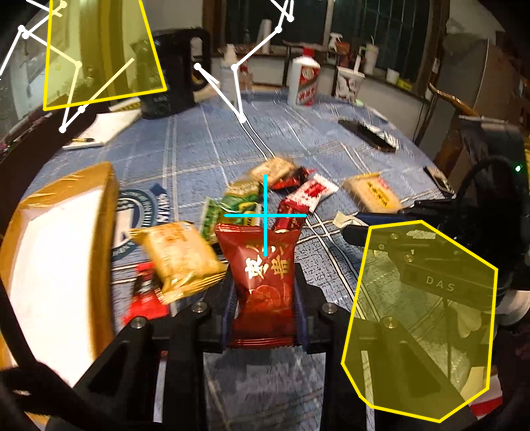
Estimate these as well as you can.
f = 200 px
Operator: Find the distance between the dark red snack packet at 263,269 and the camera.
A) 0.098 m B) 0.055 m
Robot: A)
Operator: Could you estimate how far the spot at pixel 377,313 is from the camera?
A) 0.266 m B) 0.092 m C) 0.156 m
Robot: C)
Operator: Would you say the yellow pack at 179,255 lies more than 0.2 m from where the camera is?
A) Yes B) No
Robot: B)
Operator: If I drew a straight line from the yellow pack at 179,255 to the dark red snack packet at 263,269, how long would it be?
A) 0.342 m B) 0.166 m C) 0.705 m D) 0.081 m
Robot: D)
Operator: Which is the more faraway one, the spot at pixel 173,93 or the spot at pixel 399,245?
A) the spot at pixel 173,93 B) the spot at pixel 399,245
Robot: A)
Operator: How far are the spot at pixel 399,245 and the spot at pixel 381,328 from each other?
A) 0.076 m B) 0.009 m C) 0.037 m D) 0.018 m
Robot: A)
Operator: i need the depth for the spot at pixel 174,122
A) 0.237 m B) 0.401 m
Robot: B)
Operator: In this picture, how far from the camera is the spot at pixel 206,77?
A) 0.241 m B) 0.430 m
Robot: B)
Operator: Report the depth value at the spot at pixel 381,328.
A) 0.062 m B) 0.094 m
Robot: A)
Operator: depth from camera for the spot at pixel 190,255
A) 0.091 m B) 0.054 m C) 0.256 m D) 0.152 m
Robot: D)
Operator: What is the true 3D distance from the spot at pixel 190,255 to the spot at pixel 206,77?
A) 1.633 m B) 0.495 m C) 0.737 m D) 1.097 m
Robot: B)
